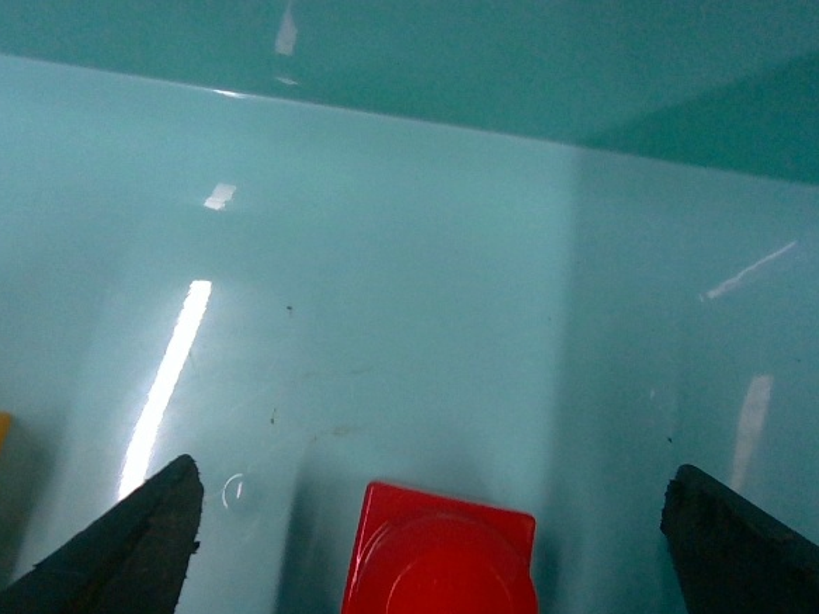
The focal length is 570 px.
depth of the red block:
8 centimeters
